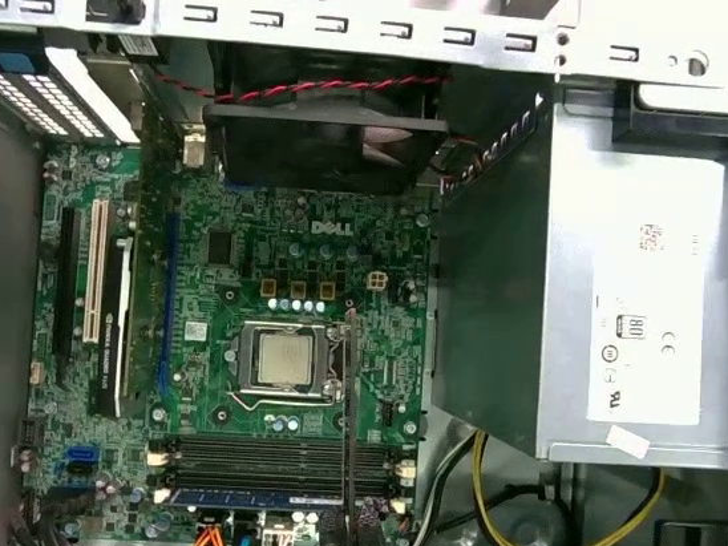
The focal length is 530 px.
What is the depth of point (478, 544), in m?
0.345
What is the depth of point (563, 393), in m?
0.195
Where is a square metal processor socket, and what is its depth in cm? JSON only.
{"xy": [284, 364], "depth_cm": 32.6}
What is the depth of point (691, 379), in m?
0.197
